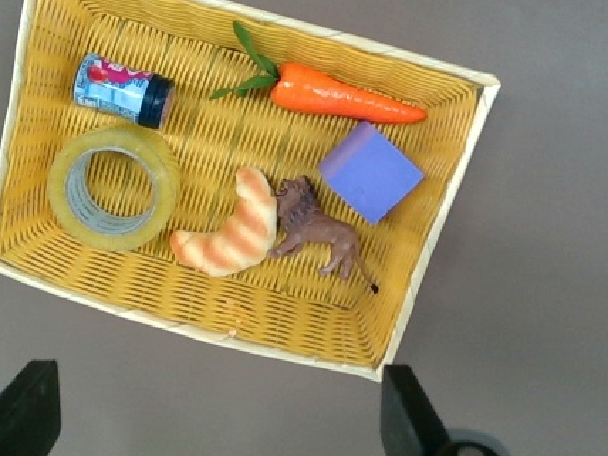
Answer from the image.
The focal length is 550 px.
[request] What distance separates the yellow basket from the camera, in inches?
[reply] 21.1
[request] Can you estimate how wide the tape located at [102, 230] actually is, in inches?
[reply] 4.5
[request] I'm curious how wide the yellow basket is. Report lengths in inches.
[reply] 15.0
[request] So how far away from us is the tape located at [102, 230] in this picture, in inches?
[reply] 19.5
